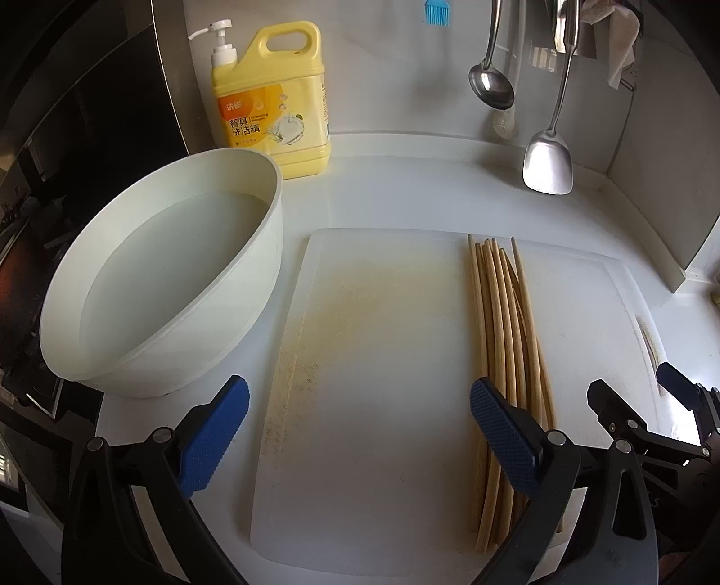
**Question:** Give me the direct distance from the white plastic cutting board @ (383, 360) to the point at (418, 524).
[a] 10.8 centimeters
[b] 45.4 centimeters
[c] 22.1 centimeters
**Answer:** [a]

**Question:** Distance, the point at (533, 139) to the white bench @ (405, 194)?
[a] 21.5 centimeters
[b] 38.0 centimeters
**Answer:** [a]

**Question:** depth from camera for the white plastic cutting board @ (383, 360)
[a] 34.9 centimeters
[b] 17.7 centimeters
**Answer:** [b]

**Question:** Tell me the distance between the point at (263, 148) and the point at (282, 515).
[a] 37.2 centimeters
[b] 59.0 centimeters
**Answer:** [a]

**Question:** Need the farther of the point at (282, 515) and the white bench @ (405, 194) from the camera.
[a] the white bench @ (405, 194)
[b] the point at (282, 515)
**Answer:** [a]

